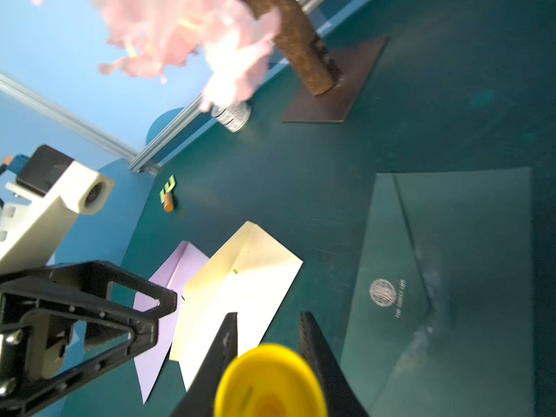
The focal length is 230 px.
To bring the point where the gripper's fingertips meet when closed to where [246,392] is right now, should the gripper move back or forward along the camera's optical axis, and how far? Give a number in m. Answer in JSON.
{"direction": "back", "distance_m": 0.030}

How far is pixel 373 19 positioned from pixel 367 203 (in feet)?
1.047

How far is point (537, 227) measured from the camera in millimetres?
176

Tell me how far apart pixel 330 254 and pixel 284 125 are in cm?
25.6

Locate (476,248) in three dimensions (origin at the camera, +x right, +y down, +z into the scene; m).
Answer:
(0.151, 0.028, 0.192)

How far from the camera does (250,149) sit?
0.472 metres

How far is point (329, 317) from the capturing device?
0.238 m

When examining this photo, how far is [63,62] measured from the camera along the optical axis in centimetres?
57.6

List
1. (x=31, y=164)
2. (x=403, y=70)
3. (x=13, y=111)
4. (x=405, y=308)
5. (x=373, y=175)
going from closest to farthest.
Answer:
(x=31, y=164) → (x=405, y=308) → (x=373, y=175) → (x=403, y=70) → (x=13, y=111)

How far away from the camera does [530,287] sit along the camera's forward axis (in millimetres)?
167

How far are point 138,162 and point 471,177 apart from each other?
893 mm

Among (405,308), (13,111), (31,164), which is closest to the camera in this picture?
(31,164)

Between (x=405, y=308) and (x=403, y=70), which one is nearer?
(x=405, y=308)

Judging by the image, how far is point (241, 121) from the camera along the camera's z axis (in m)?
0.540

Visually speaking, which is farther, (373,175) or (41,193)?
(373,175)

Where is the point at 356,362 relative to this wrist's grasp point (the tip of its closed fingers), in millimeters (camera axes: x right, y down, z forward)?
(67, 75, 112)

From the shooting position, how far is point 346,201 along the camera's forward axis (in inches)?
11.02

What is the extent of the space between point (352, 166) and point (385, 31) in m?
0.223

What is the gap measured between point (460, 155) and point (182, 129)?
69.9 cm

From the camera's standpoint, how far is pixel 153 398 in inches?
14.04

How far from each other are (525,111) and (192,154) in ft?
2.222

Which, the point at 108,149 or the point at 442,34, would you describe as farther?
the point at 108,149

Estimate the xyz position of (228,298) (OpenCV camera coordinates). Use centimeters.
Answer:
(-7.2, 11.9, 33.8)

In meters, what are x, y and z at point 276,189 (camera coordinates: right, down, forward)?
(-0.003, -0.029, 0.369)

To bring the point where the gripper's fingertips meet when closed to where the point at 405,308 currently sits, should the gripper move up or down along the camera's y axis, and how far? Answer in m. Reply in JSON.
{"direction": "down", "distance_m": 0.030}

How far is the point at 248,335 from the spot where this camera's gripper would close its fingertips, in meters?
0.218

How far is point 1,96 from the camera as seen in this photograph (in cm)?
58.5
